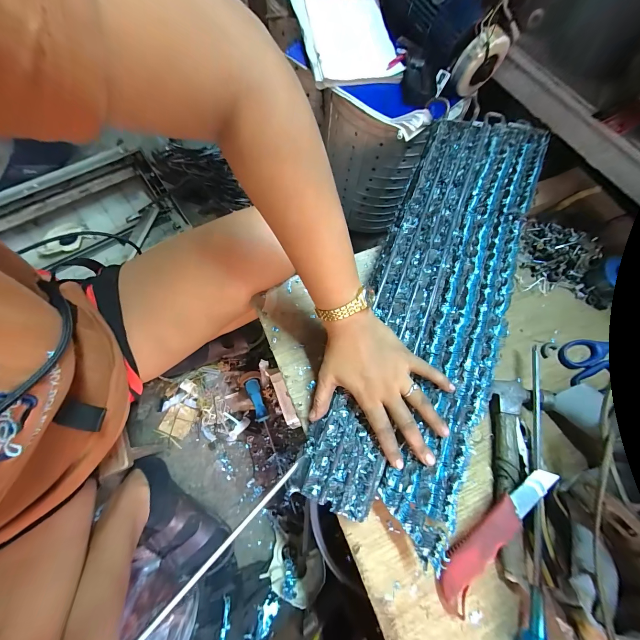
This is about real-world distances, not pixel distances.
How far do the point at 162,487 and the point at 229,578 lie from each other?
0.207 metres

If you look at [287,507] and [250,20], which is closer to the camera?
[250,20]

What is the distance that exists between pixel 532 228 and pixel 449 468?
39.8 cm

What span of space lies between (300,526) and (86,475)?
1.317ft

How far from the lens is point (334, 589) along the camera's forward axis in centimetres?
46.6

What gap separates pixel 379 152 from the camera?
56.1cm

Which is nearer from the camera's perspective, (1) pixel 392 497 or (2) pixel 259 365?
(1) pixel 392 497

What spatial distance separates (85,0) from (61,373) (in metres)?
0.209

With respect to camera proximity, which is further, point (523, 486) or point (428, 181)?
point (428, 181)

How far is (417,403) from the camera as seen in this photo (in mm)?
295

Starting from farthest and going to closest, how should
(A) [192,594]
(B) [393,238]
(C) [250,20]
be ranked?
(A) [192,594] > (B) [393,238] > (C) [250,20]

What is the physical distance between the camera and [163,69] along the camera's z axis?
153 millimetres

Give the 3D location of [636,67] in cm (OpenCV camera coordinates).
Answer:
(46.4, -37.0, 40.7)

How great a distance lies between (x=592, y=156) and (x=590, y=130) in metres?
0.042

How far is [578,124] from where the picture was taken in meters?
0.459

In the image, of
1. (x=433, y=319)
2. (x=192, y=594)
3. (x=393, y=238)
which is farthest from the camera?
(x=192, y=594)

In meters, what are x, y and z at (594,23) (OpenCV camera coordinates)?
(0.498, -0.539, 0.505)

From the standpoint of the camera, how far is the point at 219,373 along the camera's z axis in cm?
66.3

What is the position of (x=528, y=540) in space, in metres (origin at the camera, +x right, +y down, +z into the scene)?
(0.223, 0.236, 0.297)

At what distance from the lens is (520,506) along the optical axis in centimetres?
28.8

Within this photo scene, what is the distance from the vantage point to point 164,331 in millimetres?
393

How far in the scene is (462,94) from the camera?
0.519m

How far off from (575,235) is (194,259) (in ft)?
1.816
